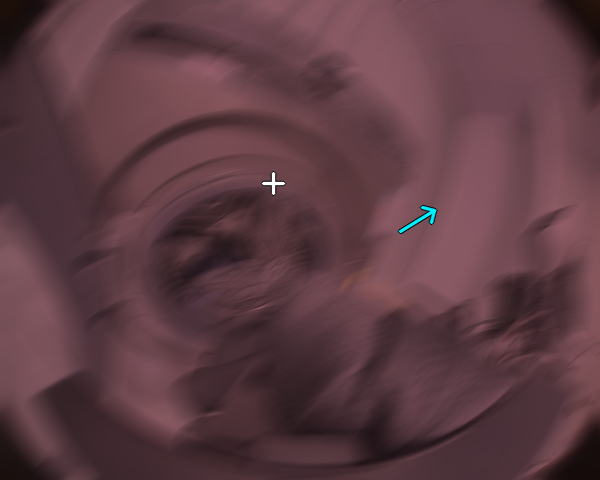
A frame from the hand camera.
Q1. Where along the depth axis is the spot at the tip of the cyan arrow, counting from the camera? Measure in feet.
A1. About 6.0 feet from the camera.

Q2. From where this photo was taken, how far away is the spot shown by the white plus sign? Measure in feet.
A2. The depth is 0.7 feet.

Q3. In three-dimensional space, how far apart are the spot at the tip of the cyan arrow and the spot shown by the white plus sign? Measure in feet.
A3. approx 8.0 feet

